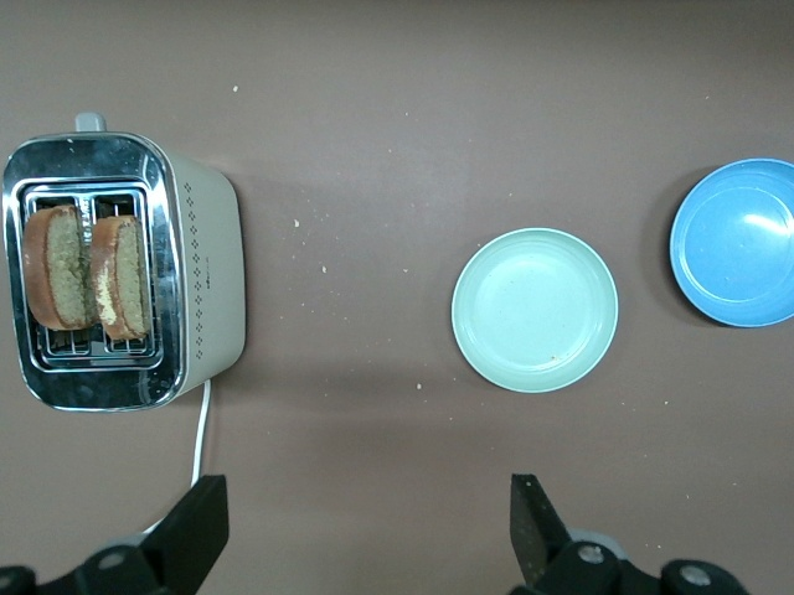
Estimate the actual length of the slice at (117,244). Report lengths in centimetres. Tell me briefly.
=> Somewhere around 9.8 centimetres.
please estimate depth for the slice at (117,244)
Report lengths in centimetres. Tell me briefly.
=> I'd say 37.7 centimetres.
What depth does the camera see the blue plate at (732,238) at, in centimetres? Tell me briefly.
=> That's 57.2 centimetres.
